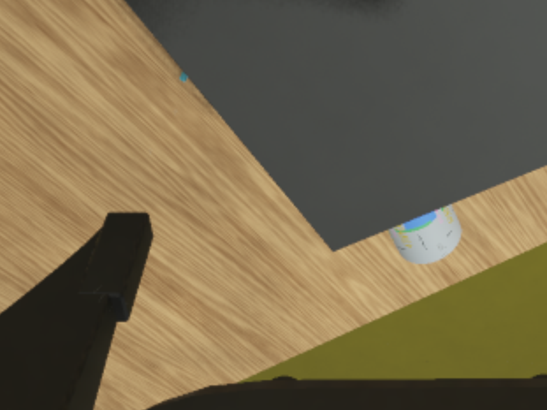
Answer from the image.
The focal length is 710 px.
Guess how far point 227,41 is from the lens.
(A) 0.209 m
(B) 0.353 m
(A) 0.209 m
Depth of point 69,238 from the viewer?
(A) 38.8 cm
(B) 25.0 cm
(A) 38.8 cm
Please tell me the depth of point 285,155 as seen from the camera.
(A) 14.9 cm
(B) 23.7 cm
(B) 23.7 cm
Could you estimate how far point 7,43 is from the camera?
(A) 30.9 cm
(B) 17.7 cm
(A) 30.9 cm
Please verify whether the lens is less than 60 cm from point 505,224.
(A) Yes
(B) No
(A) Yes
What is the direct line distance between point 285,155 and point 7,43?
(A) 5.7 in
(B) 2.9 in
(A) 5.7 in
